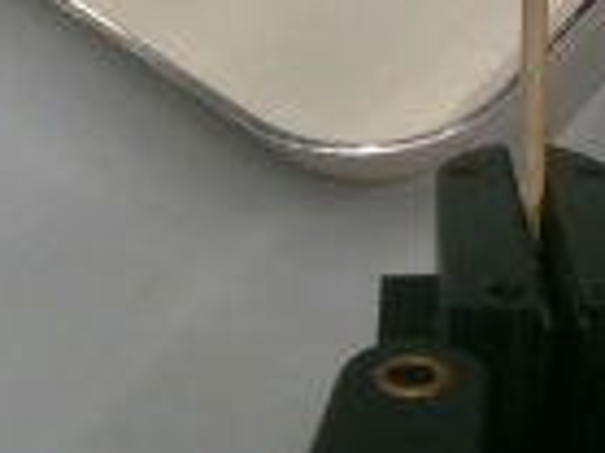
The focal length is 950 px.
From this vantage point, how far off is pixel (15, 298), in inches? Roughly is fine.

7 in

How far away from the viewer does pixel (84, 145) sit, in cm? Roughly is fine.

18 cm

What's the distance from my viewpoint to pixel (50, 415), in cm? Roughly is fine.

15 cm

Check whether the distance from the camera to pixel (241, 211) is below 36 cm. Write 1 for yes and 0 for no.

1

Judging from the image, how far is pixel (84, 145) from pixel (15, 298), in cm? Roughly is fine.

3 cm

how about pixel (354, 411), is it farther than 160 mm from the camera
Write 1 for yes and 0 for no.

0

